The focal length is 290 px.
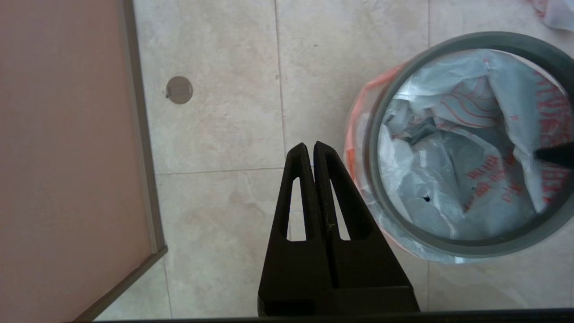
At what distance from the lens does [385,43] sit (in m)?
0.60

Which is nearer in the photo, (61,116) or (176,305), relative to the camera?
(61,116)

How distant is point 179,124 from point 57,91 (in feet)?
0.79

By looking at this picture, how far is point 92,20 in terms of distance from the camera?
20.22 inches

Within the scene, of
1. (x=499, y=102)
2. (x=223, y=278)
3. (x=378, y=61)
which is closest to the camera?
(x=499, y=102)

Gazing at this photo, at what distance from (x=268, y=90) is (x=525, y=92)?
1.452ft

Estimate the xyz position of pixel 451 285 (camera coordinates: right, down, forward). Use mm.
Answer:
(387, 281, 675)

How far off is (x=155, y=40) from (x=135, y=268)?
19.20 inches

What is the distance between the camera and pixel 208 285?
0.70 meters

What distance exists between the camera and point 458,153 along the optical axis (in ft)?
1.31

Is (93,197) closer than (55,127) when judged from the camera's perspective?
No

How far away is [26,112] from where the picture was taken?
1.258 ft

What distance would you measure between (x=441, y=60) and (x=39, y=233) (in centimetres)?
54.6

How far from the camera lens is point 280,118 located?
63.2 cm

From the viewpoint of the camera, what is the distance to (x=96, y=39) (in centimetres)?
51.9

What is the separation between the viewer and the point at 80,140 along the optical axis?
0.47m

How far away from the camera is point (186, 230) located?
0.68 metres

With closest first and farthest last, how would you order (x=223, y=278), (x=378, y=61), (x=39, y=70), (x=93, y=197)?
(x=39, y=70) → (x=93, y=197) → (x=378, y=61) → (x=223, y=278)

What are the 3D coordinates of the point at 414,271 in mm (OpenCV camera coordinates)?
(298, 248, 673)

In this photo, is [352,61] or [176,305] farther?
[176,305]

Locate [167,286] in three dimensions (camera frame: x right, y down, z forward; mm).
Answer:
(-291, 295, 705)

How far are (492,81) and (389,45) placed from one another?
12.60 inches

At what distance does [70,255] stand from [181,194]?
0.26 meters
